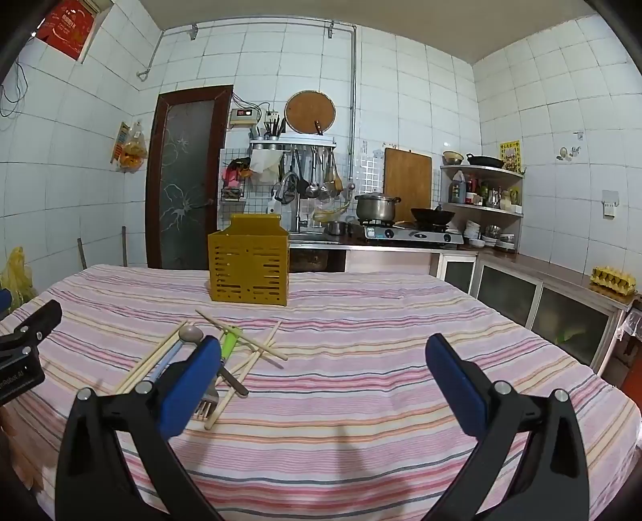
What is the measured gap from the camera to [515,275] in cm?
106.5

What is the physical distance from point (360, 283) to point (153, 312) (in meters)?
0.449

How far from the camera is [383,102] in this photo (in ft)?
5.361

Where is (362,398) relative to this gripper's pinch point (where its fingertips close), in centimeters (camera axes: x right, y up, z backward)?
(3.9, -9.9, -8.9)

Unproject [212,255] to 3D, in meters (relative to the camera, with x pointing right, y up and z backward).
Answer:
(-0.205, 0.014, -0.430)

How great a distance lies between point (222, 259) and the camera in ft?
1.419

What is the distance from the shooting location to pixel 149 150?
142.9cm

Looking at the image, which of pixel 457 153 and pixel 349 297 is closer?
pixel 349 297

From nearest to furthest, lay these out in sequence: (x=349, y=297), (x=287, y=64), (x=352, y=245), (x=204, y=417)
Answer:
(x=204, y=417), (x=349, y=297), (x=352, y=245), (x=287, y=64)

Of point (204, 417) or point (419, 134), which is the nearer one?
point (204, 417)

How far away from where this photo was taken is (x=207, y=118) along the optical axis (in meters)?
1.472

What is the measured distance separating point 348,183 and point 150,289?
4.925 feet

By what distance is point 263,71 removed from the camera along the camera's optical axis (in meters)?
1.437

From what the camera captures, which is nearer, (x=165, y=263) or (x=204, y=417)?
(x=204, y=417)

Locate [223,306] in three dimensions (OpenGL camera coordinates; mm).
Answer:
(-180, -79, -422)

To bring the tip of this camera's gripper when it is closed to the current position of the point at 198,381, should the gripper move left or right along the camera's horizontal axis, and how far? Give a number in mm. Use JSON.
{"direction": "left", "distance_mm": 48}

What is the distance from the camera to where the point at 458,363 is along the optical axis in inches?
3.03

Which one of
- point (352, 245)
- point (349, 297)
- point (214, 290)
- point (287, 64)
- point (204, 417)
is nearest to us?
point (204, 417)

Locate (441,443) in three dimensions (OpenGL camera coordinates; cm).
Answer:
(10.0, -15.2, -14.8)

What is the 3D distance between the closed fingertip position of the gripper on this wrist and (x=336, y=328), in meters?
0.245

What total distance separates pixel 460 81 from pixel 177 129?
262.2 centimetres

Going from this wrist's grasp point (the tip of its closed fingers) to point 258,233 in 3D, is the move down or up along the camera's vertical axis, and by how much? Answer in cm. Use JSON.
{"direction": "up", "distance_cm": 9.9}

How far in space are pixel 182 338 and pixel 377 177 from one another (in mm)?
1757

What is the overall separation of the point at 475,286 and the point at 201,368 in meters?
1.691

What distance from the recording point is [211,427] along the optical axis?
6.35 inches

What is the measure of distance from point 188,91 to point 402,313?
2091 mm

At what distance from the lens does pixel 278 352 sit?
0.954ft
